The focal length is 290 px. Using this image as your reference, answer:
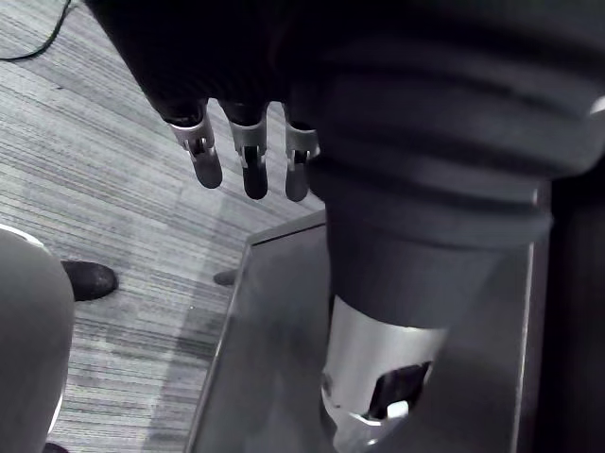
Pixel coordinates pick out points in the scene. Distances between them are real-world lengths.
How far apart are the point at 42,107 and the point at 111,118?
0.334 feet

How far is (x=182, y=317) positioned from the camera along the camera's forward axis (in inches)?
22.35

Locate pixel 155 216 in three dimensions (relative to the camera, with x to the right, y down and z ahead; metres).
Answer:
(-0.303, -0.036, 0.558)

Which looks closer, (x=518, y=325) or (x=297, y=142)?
(x=518, y=325)

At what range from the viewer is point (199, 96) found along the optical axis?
3.39 inches

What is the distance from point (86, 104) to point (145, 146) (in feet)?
0.379

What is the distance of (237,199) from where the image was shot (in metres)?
0.642

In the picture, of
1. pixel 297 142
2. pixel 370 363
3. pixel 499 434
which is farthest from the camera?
pixel 297 142

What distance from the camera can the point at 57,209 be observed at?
490mm

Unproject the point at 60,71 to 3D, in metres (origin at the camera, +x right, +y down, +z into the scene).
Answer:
(-0.449, -0.293, 0.506)

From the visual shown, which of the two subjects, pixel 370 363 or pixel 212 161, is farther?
pixel 212 161

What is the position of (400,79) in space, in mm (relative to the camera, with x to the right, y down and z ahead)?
(13, -23, 43)

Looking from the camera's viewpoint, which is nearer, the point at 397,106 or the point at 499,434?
the point at 397,106

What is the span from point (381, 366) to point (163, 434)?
652mm

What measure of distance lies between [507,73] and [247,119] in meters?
0.116

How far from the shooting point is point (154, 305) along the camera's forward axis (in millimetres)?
545

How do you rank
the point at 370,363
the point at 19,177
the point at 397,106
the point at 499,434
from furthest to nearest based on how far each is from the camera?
the point at 19,177, the point at 499,434, the point at 370,363, the point at 397,106

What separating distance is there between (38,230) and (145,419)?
0.381 meters

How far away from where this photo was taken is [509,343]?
119 mm

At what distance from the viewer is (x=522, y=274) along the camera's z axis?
0.404 ft

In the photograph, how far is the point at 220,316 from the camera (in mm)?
607

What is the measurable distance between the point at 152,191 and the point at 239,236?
0.628 feet

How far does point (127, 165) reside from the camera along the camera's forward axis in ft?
1.784
